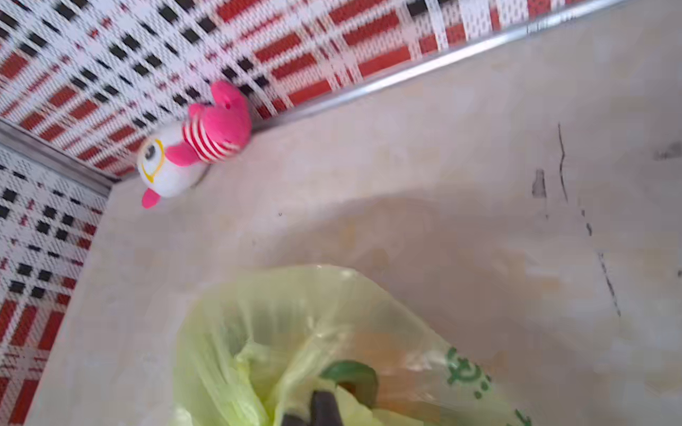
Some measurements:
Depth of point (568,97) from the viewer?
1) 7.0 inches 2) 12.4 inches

2) 12.4 inches

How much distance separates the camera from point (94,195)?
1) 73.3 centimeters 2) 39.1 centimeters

1) 73.3 centimeters

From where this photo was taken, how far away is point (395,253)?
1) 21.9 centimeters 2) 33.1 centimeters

2) 33.1 centimeters

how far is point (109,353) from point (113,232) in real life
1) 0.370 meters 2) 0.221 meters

2) 0.221 meters

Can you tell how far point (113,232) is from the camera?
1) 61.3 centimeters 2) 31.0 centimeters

1) 61.3 centimeters

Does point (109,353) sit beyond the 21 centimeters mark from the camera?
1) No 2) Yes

2) Yes

